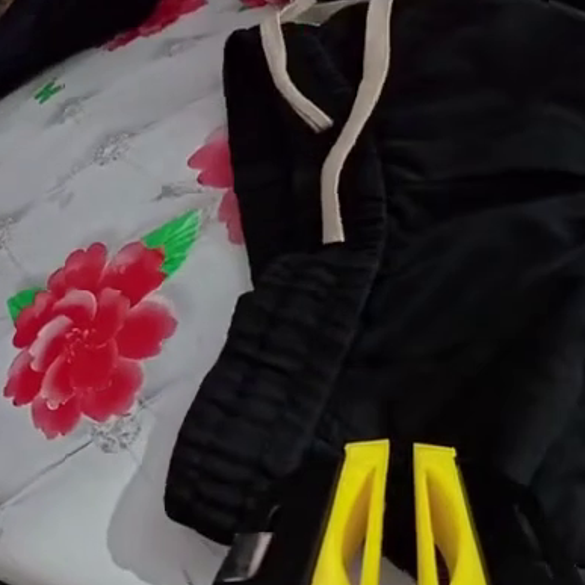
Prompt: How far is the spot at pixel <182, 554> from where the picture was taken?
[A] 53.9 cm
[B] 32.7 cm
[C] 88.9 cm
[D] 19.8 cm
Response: [D] 19.8 cm

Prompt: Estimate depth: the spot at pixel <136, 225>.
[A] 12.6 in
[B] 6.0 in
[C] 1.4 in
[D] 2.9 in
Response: [A] 12.6 in

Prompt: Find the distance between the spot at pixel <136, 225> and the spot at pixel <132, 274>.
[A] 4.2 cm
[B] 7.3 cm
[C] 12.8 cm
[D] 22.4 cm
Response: [A] 4.2 cm

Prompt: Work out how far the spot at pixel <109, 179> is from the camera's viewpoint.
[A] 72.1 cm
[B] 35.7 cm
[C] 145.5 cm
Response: [B] 35.7 cm

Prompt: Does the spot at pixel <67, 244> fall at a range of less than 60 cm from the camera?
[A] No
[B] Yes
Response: [B] Yes

